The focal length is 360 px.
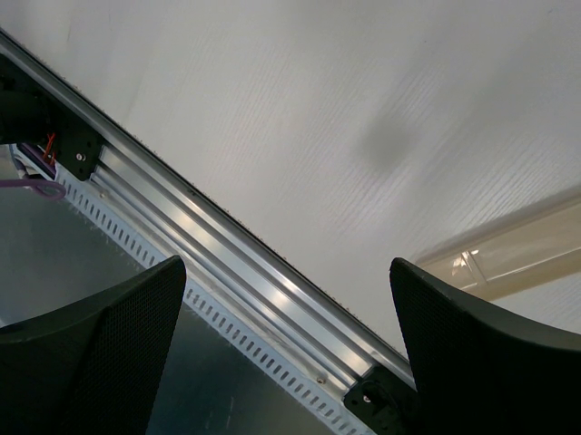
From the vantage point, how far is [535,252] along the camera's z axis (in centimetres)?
27.5

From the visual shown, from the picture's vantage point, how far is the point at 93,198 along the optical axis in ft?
1.513

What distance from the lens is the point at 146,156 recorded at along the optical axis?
0.414 metres

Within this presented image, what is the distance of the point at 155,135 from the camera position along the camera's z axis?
1.304 ft

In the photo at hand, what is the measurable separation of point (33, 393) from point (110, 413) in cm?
3.0

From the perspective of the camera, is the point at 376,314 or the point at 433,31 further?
the point at 376,314

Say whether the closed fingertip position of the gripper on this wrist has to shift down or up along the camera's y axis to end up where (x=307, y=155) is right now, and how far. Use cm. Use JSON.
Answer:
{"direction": "up", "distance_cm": 7.7}

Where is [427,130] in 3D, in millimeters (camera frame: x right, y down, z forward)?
(111, -72, 291)

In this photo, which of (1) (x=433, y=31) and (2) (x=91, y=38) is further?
(2) (x=91, y=38)

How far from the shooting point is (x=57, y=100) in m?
0.430

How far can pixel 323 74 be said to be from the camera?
310 mm

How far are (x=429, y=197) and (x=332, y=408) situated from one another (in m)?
0.267

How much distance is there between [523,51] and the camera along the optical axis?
9.96 inches

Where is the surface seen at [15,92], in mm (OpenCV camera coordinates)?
(-322, -145, 410)

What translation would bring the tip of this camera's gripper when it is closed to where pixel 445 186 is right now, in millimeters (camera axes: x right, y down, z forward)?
(132, -44, 149)

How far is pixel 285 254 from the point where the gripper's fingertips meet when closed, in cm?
22.7

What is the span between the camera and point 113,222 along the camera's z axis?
0.461 m

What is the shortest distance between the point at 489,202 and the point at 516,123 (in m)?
0.064

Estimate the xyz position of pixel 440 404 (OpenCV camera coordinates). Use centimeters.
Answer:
(4.1, 5.1, 9.6)

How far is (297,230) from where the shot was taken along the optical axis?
14.26 inches

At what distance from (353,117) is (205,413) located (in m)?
0.444

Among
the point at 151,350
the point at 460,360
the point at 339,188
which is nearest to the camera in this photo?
the point at 460,360

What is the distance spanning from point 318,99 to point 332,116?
20 millimetres

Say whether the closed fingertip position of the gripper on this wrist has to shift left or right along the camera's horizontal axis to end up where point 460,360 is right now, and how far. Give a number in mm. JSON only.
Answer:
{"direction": "right", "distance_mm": 44}

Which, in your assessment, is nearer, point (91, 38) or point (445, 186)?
point (445, 186)

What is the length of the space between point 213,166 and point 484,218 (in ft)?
0.866

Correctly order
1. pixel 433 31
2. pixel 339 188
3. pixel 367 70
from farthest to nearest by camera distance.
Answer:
pixel 339 188
pixel 367 70
pixel 433 31
